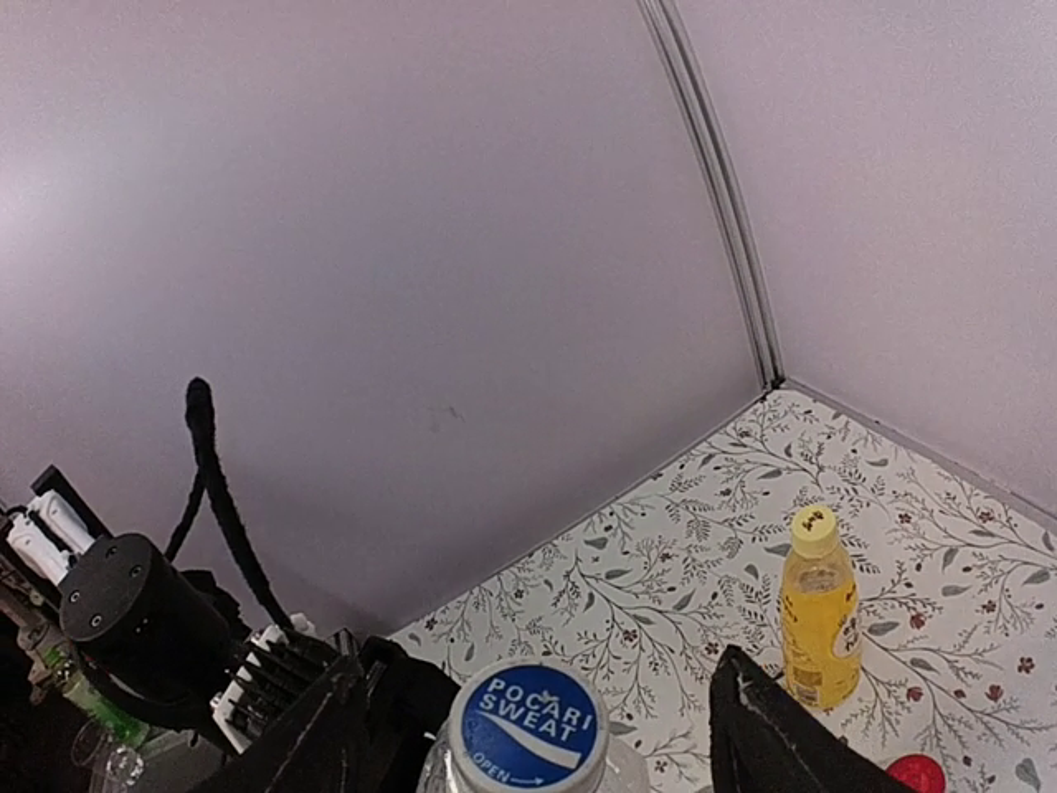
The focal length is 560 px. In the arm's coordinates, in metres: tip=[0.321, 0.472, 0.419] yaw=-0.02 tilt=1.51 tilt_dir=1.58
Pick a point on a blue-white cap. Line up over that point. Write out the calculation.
Blue-white cap: at (534, 727)
Where the gripper would land: (543, 688)
Error right in the picture ≈ -0.003 m
Error up in the picture ≈ -0.007 m
Picture right, in the arm's axes = (cos(yaw), sin(yaw)) = (cos(-0.02), sin(-0.02)) = (1.000, -0.020)
Picture up, in the arm's axes = (-sin(yaw), cos(yaw)) = (0.020, 1.000)
Move = error right × picture right + error up × picture up = -0.003 × (1.000, -0.020) + (-0.007) × (0.020, 1.000) = (-0.003, -0.007) m
Target = tip + move = (0.321, 0.472) + (-0.003, -0.007) = (0.318, 0.465) m
Distance to move = √((-0.003)² + (-0.007)²) = 0.008 m
Lined up to begin with (within 0.02 m)? 0.008 < 0.02, so yes
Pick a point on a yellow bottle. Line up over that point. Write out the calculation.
Yellow bottle: at (818, 628)
Where the gripper would land: (543, 688)
Error right in the picture ≈ 0.095 m
Error up in the picture ≈ 0.151 m
Picture right, in the arm's axes = (cos(yaw), sin(yaw)) = (cos(-0.02), sin(-0.02)) = (1.000, -0.020)
Picture up, in the arm's axes = (-sin(yaw), cos(yaw)) = (0.020, 1.000)
Move = error right × picture right + error up × picture up = 0.095 × (1.000, -0.020) + 0.151 × (0.020, 1.000) = (0.098, 0.149) m
Target = tip + move = (0.321, 0.472) + (0.098, 0.149) = (0.419, 0.621) m
Distance to move = √(0.098² + 0.149²) = 0.178 m
Lined up to begin with (within 0.02 m)? 0.178 ≥ 0.02, so no
